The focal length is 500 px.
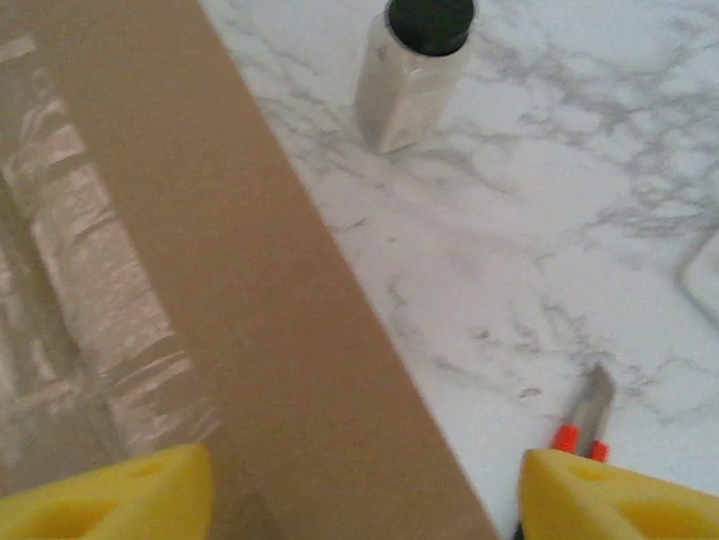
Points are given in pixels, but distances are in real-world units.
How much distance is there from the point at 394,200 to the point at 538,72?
0.16 m

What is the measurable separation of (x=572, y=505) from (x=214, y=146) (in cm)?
11.9

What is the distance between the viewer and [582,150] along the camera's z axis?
0.36 metres

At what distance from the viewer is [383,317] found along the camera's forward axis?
0.30 m

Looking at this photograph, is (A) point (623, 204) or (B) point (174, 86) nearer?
(B) point (174, 86)

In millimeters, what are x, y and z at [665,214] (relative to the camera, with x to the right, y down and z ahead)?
(221, -40, 355)

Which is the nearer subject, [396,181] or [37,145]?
[37,145]

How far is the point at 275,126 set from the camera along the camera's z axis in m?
0.33

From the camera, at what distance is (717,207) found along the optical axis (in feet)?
1.20

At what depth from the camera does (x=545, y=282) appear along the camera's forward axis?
32.4 cm

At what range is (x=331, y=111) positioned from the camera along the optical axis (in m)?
0.34

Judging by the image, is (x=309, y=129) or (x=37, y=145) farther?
(x=309, y=129)

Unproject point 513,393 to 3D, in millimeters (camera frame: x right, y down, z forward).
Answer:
(94, 75, 299)

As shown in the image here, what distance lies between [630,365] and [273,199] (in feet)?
0.93

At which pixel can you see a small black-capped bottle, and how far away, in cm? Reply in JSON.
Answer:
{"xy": [413, 64], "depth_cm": 25.0}

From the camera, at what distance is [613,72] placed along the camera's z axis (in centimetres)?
38.5

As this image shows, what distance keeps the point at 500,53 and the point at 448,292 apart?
193mm

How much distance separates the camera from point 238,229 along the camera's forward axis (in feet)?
0.43
